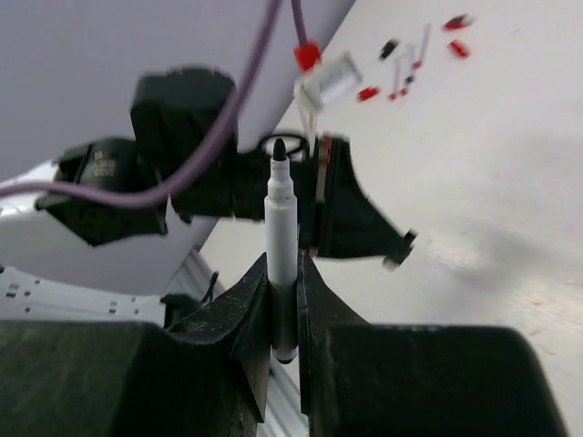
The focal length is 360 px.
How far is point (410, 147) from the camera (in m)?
0.511
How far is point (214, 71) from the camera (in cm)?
24.7
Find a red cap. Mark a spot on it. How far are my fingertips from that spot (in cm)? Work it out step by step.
Where the fingertips would meet: at (285, 260), depth ≈ 14.9 cm
Red cap: at (308, 55), depth ≈ 28.3 cm
Forward = object depth - fingertip depth = 28.3 - 14.9 = 13.4 cm
Right of the fingertips ≈ 1.3 cm
Down from the fingertips ≈ -14.7 cm
Distance = √(forward² + right² + down²) = √(13.4² + 1.3² + (-14.7)²) = 19.9 cm
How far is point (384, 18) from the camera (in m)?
0.680
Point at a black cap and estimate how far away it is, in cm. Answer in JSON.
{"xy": [280, 155], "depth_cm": 9.7}
